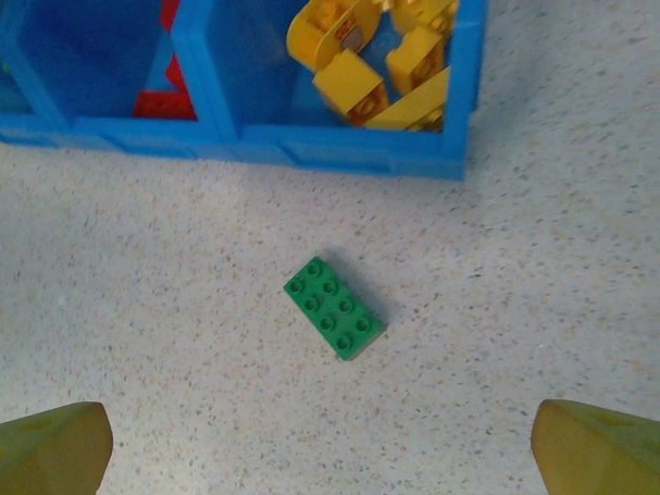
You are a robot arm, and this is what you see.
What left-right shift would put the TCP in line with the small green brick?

right 1.7 cm

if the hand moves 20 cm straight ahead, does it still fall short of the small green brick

no

